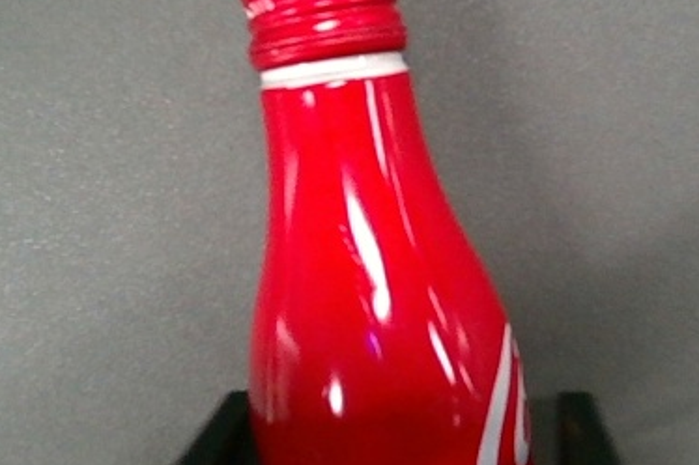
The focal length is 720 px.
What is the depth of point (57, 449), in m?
0.170
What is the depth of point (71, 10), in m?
0.158
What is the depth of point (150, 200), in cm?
16.3
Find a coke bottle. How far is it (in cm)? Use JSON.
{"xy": [389, 408], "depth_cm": 11.6}
